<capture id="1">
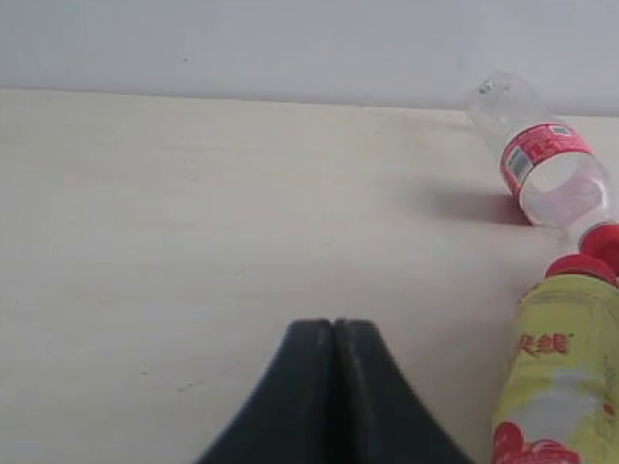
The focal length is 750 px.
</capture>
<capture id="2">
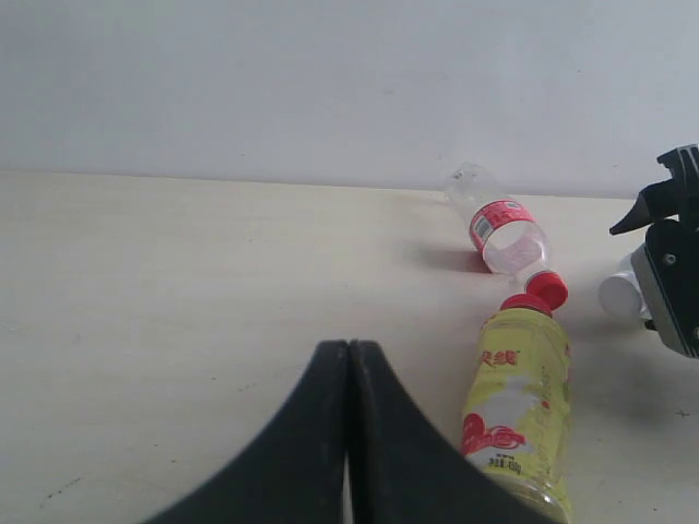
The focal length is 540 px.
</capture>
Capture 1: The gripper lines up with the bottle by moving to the right.
